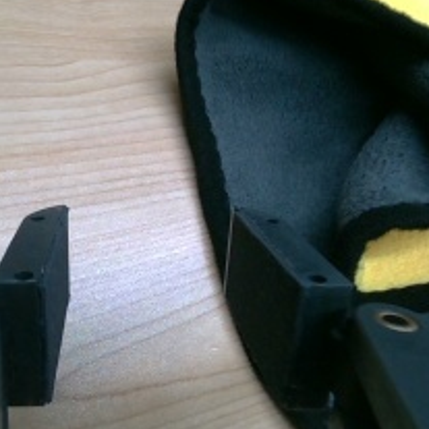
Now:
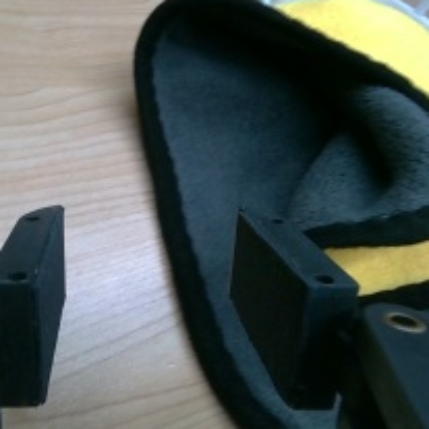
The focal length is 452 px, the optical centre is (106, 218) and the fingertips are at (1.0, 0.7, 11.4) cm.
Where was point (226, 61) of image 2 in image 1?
[273, 35]
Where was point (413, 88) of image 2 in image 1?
out of view
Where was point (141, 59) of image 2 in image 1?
[184, 30]
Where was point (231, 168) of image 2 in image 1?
[274, 148]
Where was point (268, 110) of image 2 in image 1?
[316, 88]
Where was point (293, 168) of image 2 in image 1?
[341, 150]
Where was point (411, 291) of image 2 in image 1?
out of view
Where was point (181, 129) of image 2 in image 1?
[223, 106]
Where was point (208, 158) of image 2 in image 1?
[251, 137]
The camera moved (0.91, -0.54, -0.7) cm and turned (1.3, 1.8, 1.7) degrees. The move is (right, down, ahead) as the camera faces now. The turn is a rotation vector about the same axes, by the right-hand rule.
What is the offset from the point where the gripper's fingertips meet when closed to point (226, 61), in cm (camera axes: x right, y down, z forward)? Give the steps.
Match in image 1: (273, 35)
Lens distortion: small
With the camera's turn undone = (273, 35) rotated by (-1.3, -1.8, -1.7) degrees = (250, 44)
Parallax in x = 250 - 226 = 24 px
Pixels from centre = 250 - 106 = 144 px
Depth = (focal length × move right - pixels from centre × move ahead) / parallax = (452 × 0.91 - 144 × (-0.7)) / 24 = (411.32 - (-100.8)) / 24 = 512.12 / 24 = 21.3 cm
Right of the camera = (x - centre x) × depth / focal length = (226 - 106) × 21.3 / 452 = 5.7 cm
Down from the camera = (y - centre y) × depth / focal length = (61 - 218) × 21.3 / 452 = -7.4 cm
Offset = (right, down, depth) - fingertips = (5.7, -7.4, 21.3) - (1.0, 0.7, 11.4) = (4.7, -8.1, 9.9) cm
Is that point where the fingertips would close? no
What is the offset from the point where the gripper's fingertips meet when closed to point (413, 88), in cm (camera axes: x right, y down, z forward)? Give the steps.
Match in image 1: out of view, so can't triangulate
Estimated depth ≈ 17.6 cm
Right of the camera ≈ 12.1 cm
Down from the camera ≈ -5.1 cm
Offset = (right, down, depth) - fingertips = (12.1, -5.1, 17.6) - (1.0, 0.7, 11.4) = (11.1, -5.8, 6.2) cm
Is that point where the fingertips would close? no
